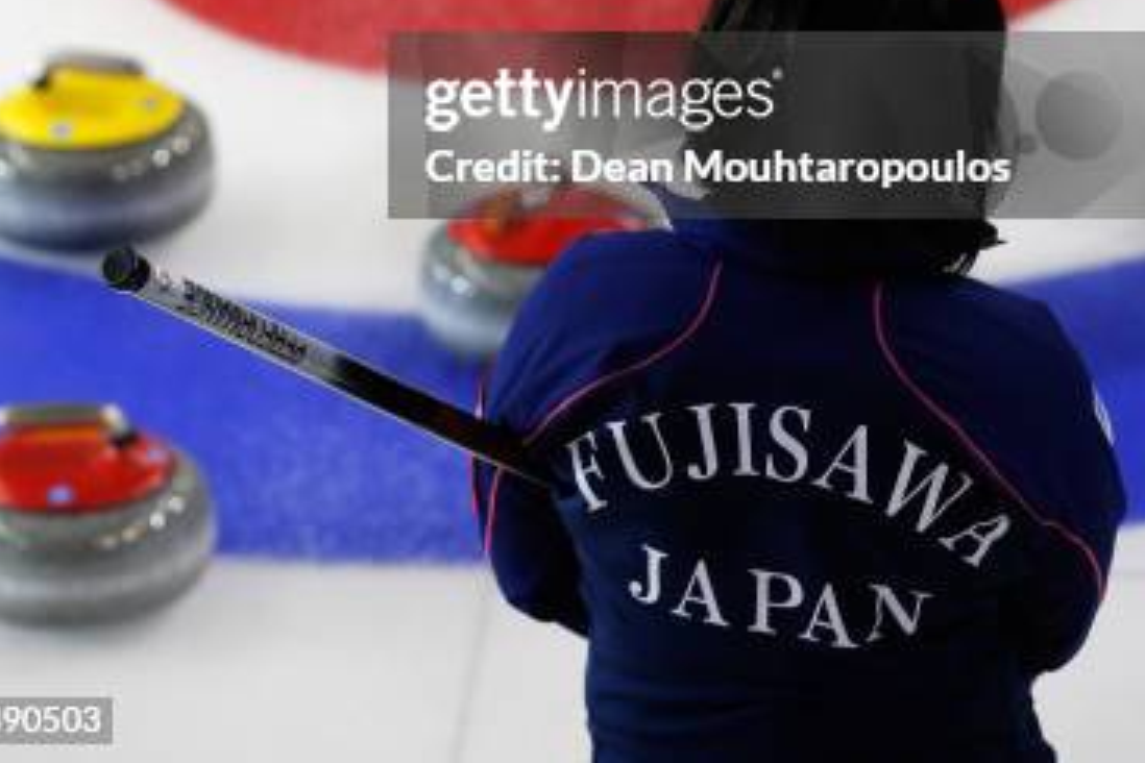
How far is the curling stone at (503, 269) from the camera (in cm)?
978.9
